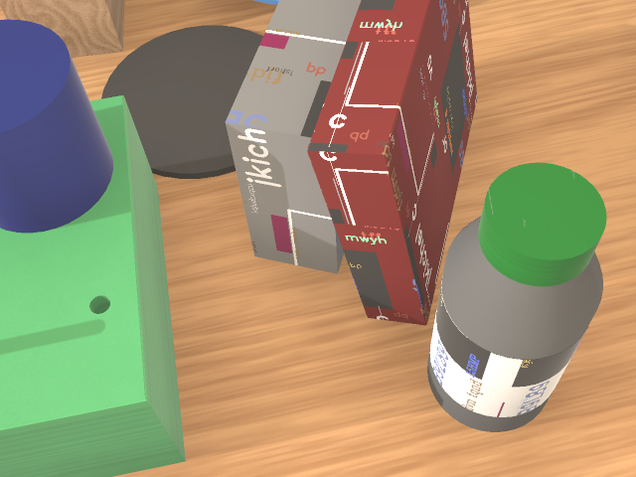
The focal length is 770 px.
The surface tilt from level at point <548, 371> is 90 degrees.
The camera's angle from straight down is 33 degrees.
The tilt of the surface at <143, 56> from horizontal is 0 degrees.
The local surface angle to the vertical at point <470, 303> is 24 degrees.
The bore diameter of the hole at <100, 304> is 6 mm.
